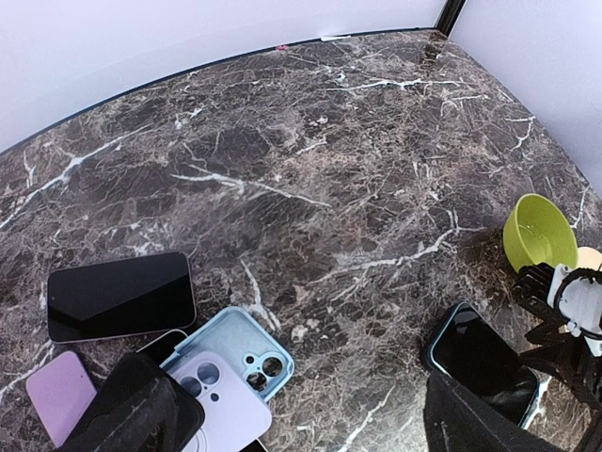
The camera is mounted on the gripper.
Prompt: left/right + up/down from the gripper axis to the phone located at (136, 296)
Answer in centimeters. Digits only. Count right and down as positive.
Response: (-14.0, +7.1)

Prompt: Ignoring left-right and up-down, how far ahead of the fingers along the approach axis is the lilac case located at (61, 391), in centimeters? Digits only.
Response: 6.5

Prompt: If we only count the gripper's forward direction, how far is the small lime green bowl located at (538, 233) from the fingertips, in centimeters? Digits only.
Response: 23.9

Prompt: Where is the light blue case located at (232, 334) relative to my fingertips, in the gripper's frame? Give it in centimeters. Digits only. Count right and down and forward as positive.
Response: (-5.1, +8.9, +12.5)

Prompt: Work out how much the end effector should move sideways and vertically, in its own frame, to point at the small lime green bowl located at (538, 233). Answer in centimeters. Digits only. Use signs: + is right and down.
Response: (+31.0, +5.4)

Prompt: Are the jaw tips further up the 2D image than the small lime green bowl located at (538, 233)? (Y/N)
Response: N

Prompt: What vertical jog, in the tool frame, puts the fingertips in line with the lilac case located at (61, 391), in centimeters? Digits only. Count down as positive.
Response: +12.5

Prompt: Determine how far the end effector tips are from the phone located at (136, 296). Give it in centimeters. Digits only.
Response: 21.4

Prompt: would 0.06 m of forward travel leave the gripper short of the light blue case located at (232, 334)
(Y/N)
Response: Y

